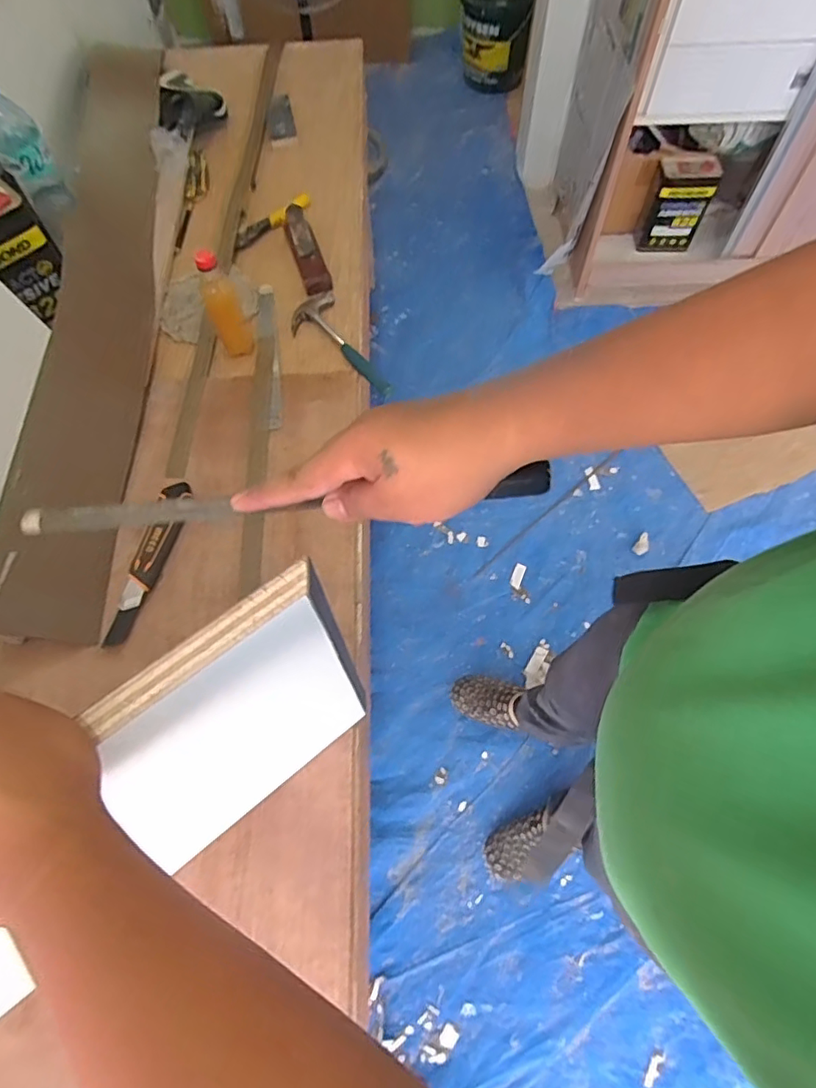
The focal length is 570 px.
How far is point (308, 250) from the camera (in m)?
1.026
